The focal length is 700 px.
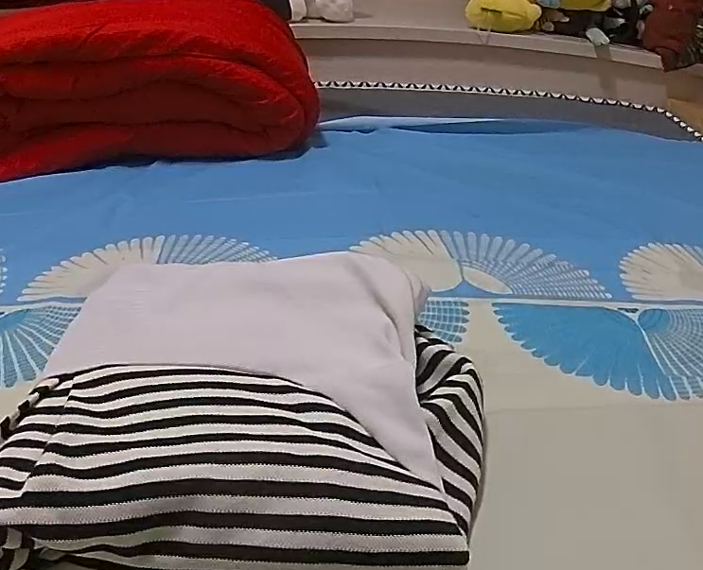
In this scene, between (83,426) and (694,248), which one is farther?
(694,248)

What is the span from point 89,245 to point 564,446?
57.1cm

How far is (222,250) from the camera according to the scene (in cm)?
75.6

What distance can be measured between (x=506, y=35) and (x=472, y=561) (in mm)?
1358

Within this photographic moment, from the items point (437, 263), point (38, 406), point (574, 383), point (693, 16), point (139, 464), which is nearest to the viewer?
point (139, 464)

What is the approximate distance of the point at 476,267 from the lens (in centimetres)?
72.2

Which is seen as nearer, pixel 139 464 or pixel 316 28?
pixel 139 464

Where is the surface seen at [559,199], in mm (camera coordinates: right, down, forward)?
(277, -121, 924)

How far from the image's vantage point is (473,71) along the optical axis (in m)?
1.521

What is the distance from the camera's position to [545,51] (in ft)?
4.945

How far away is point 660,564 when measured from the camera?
36.2cm

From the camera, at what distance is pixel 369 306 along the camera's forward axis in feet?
1.550

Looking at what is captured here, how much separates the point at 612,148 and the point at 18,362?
1.001 metres

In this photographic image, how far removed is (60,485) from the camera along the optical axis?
31.0 centimetres

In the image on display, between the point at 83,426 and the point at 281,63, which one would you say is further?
the point at 281,63

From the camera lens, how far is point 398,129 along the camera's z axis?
3.978 ft

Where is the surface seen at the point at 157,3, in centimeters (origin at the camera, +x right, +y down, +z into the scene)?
(-28.8, -44.3, 100.1)

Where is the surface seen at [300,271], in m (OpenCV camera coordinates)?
(-0.036, -0.010, 0.507)

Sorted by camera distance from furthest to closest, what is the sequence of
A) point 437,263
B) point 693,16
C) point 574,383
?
point 693,16 → point 437,263 → point 574,383

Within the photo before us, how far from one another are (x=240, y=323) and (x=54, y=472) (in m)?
0.170

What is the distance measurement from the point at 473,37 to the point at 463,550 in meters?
1.366

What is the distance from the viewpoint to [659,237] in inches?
32.64

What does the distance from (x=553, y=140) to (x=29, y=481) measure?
107.8cm
